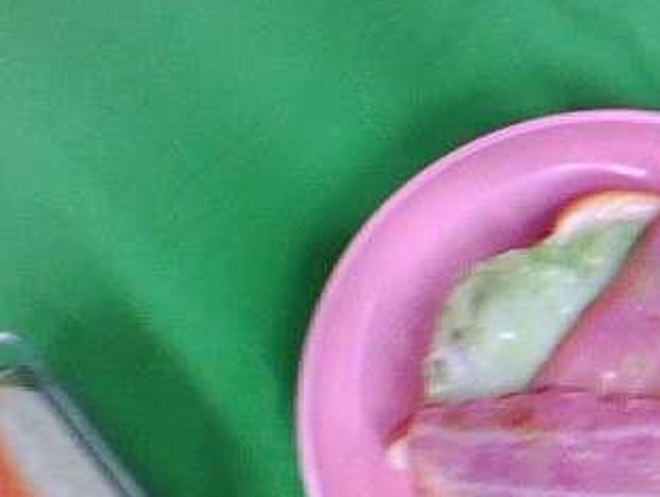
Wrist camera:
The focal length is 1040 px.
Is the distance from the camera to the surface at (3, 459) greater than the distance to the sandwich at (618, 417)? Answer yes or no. no
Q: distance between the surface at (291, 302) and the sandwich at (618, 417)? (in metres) Somewhere around 0.121m.
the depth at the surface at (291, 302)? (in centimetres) It's about 37.9cm away.
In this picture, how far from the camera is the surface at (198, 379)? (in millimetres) I'd estimate 378mm.
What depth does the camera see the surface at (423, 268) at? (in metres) 0.367m, roughly.
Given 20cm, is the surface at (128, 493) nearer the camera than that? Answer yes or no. no
